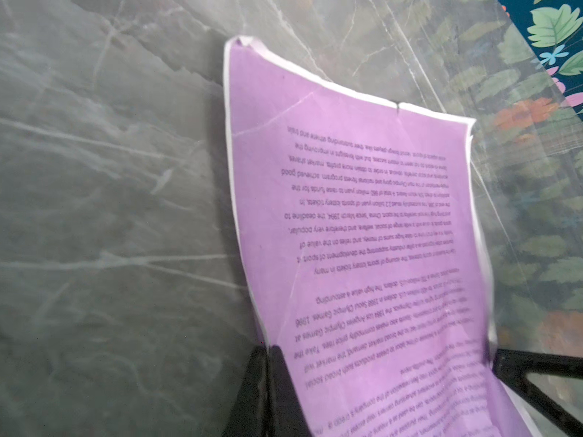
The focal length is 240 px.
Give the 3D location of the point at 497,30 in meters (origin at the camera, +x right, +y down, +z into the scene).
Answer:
(0.245, -0.211, 0.317)

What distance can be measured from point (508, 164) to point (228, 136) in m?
0.302

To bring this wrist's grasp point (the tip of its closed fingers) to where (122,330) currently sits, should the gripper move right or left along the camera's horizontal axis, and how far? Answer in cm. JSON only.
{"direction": "left", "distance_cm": 4.5}

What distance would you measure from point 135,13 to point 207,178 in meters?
0.064

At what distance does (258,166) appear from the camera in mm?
106

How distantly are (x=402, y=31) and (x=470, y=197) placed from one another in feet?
0.429

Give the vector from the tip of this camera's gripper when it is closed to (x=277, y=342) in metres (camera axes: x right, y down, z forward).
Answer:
(0.002, -0.003, 0.006)

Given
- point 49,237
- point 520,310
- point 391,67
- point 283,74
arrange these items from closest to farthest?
point 49,237
point 283,74
point 391,67
point 520,310

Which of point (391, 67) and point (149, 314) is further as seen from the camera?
point (391, 67)

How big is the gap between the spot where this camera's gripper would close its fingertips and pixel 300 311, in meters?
0.022

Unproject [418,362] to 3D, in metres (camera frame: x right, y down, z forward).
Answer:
(0.069, 0.075, 0.141)

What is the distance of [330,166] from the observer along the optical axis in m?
0.127

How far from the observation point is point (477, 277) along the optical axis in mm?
193

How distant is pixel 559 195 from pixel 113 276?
491 mm

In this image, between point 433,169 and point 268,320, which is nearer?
point 268,320

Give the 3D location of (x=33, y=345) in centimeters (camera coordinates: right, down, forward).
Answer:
(-7.2, 3.3, 6.1)

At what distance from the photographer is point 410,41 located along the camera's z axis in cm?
19.7

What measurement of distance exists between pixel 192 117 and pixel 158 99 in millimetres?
13

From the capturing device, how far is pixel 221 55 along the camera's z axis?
0.104 meters

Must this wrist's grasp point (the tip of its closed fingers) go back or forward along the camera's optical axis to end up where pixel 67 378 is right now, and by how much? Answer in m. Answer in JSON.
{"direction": "back", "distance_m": 0.030}

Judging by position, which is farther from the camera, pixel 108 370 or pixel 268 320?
pixel 268 320

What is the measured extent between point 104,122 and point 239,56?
6.2 centimetres

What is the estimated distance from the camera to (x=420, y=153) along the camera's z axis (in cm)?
17.7

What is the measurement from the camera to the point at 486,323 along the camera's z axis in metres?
0.190

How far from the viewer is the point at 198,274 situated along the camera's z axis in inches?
3.47

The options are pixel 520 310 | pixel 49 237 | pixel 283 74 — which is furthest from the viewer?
pixel 520 310

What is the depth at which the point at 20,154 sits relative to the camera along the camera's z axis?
0.212ft
